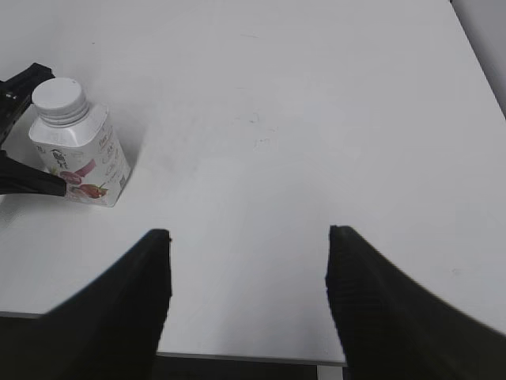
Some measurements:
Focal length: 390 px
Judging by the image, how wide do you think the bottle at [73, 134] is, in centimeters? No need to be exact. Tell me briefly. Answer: roughly 6 cm
